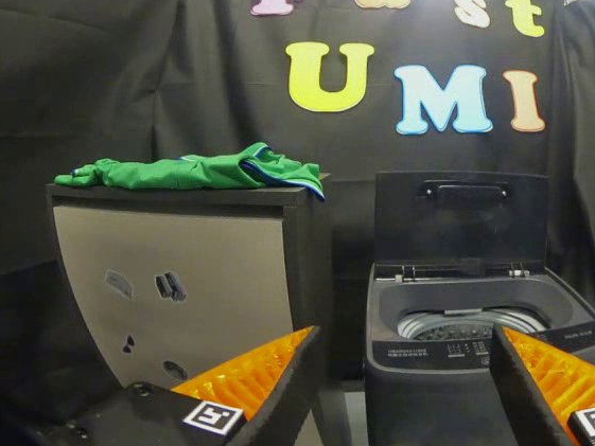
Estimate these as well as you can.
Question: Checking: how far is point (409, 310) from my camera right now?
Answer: Around 24.7 inches.

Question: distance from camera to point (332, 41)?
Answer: 44.3 inches from the camera.

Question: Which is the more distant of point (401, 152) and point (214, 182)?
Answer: Point (401, 152) sits farther back.

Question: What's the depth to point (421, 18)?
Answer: 42.4 inches or so.

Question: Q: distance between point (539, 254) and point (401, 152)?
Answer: My estimate is 26.5 inches.

